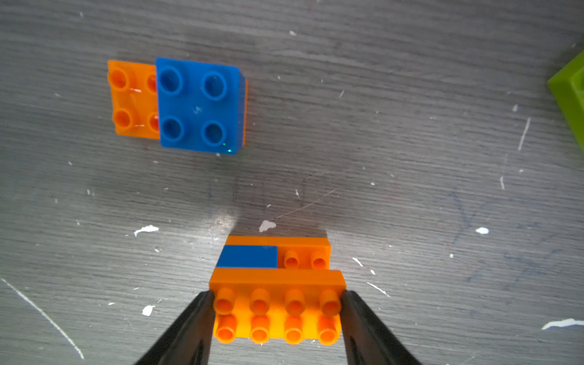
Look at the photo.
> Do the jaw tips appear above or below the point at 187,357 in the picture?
Above.
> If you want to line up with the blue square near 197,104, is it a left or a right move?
Left.
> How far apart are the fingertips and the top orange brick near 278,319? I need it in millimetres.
About 8 millimetres.
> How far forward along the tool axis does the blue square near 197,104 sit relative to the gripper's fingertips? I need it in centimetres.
About 2.2 centimetres.
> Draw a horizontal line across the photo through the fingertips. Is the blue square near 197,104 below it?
No.
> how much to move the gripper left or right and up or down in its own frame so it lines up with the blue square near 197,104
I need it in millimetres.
Left: 35 millimetres; up: 78 millimetres.
